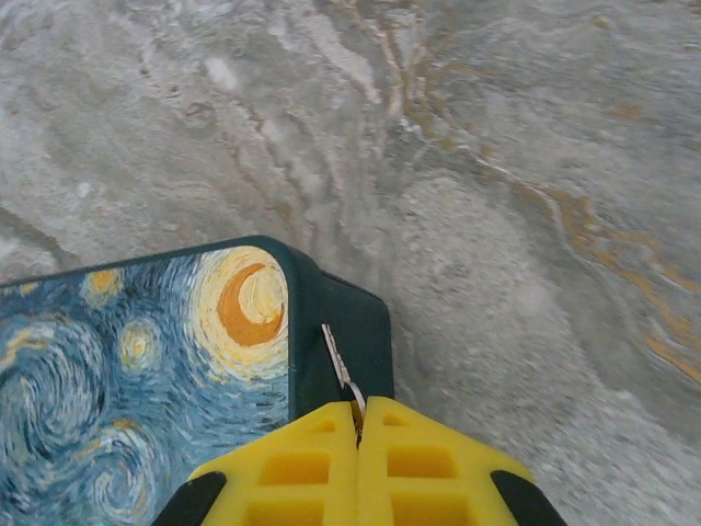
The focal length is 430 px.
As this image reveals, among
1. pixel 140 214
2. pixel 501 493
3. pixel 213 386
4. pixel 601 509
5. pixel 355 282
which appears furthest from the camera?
pixel 140 214

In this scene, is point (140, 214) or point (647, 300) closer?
point (647, 300)

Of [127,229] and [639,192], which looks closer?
[639,192]

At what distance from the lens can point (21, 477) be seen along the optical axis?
12.2 centimetres

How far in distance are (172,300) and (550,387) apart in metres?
0.120

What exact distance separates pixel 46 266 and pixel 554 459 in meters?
0.289

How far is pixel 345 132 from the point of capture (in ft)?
0.640

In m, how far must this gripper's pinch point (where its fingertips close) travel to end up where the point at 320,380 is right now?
0.013

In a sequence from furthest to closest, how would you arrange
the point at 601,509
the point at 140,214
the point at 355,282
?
the point at 140,214 → the point at 355,282 → the point at 601,509

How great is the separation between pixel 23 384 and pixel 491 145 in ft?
0.589

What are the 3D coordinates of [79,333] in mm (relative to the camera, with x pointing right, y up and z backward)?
(-80, -21, -124)

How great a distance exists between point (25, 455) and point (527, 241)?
6.79 inches

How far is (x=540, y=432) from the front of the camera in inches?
5.46

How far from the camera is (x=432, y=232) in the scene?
0.168 meters

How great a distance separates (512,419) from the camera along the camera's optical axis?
0.143 meters

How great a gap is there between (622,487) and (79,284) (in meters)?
0.175

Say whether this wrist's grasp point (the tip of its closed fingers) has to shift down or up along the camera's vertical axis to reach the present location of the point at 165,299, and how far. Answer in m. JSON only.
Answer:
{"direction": "up", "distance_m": 0.026}

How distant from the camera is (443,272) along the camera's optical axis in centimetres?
16.3

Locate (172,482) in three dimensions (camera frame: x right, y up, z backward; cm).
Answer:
(-4.3, -5.2, -10.1)

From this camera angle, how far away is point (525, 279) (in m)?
0.151

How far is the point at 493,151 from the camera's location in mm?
166

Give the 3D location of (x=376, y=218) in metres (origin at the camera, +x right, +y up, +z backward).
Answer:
(0.010, 0.019, -0.179)

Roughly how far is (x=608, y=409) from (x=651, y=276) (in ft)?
0.146

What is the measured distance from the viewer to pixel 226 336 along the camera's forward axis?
10.3 centimetres

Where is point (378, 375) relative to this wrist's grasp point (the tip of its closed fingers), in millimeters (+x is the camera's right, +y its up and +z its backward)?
(8, -2, -52)

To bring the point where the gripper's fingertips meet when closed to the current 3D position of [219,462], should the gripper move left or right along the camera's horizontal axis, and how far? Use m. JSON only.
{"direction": "left", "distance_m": 0.022}

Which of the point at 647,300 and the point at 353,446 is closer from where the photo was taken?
the point at 353,446
